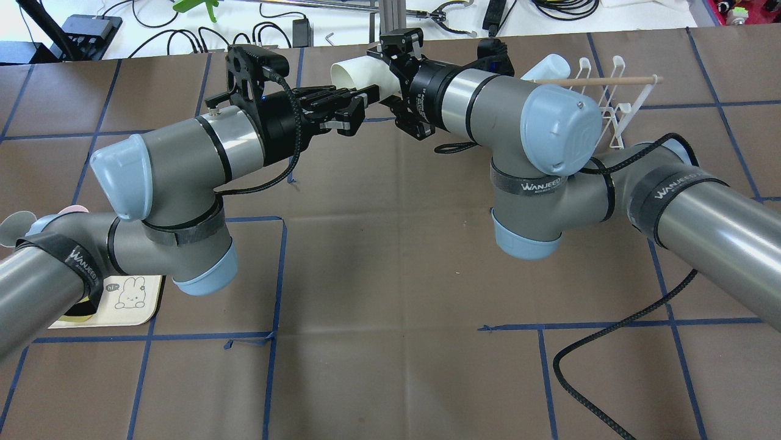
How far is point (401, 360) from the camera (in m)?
0.767
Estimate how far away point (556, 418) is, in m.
0.715
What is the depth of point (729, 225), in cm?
34.6
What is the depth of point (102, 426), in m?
0.745
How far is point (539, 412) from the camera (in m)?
0.718
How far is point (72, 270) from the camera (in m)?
0.428
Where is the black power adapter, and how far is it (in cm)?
(302, 30), 121.7 cm
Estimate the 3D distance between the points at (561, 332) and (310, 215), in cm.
53.7
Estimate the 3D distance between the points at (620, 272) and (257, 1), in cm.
122.7
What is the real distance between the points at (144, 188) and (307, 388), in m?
0.490
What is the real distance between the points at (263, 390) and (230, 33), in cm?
99.6
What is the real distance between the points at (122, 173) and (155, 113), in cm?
75.9
